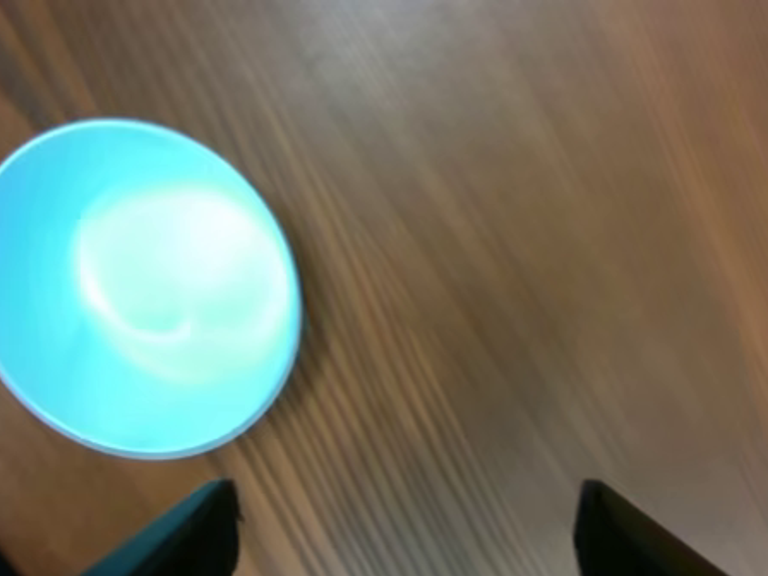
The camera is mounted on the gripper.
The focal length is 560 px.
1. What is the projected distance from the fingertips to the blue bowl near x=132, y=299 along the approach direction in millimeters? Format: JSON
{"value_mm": 150}
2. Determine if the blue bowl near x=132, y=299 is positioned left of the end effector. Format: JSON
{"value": true}
